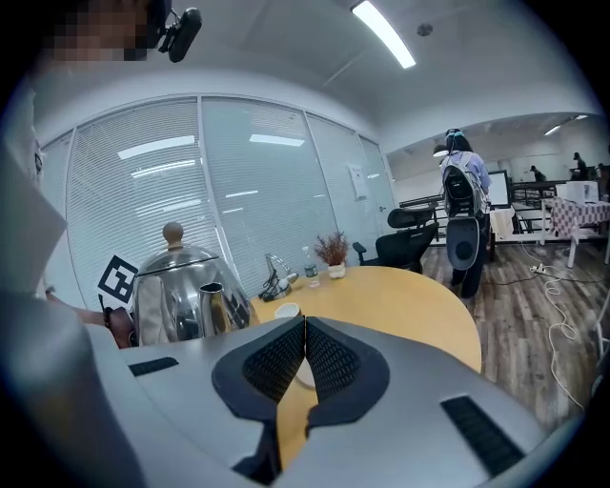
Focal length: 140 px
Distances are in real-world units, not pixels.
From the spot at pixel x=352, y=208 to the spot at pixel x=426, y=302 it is 1.45 m.
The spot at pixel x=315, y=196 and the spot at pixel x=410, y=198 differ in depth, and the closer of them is the spot at pixel x=315, y=196.
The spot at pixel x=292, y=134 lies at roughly 1.19 m from the camera.
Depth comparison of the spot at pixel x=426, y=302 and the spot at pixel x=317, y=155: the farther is the spot at pixel x=317, y=155.
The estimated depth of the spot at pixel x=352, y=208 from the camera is 1.67 m.
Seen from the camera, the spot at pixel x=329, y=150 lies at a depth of 1.49 m.
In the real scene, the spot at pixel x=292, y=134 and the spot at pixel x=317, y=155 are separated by 0.34 m, point to point.
